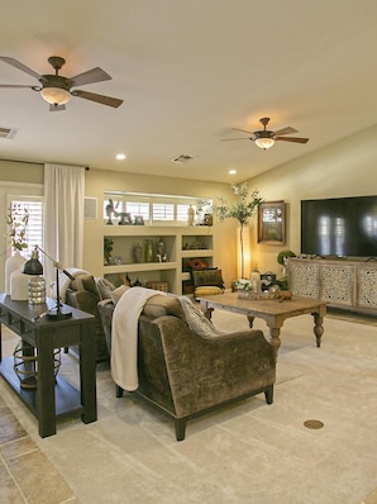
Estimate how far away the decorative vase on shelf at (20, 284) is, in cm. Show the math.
Opposite edges: (21, 271), (13, 300)
True size: about 27.0 cm
Size in the image = sqrt((21 - 13)^2 + (300 - 271)^2) = 30 px
Focal length: about 390 px
Depth = focal length * true size / size in the image = 390 * 27.0 / 30 = 351.0 cm
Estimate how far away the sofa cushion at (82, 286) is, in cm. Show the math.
Opposite edges: (68, 287), (99, 293)
True size: about 32.3 cm
Size in the image = sqrt((99 - 68)^2 + (293 - 287)^2) = 32 px
Depth = focal length * true size / size in the image = 390 * 32.3 / 32 = 393.7 cm
